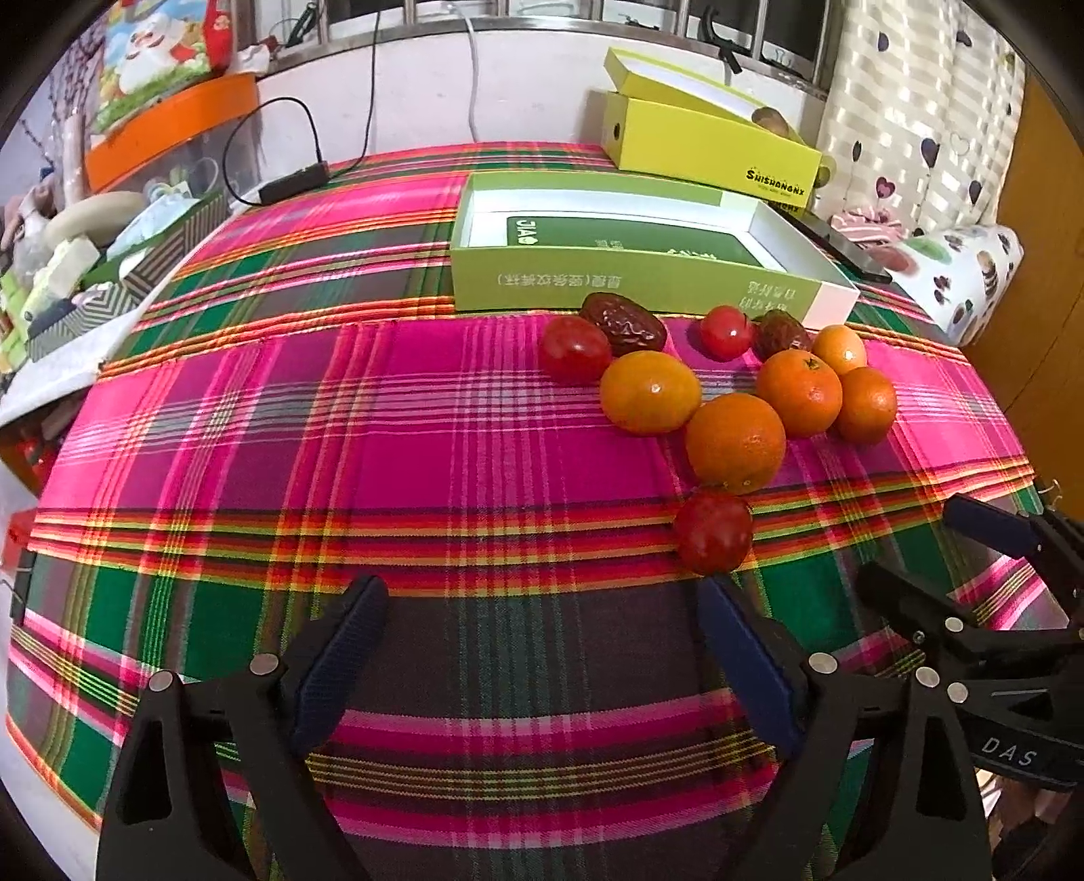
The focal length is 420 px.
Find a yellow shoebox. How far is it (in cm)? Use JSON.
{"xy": [671, 120], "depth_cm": 34.2}
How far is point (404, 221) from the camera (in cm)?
27.9
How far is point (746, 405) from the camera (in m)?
0.13
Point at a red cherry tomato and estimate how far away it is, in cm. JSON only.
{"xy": [728, 331], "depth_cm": 17.6}
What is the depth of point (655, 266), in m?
0.18
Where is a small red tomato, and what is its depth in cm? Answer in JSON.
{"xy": [574, 350], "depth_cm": 15.8}
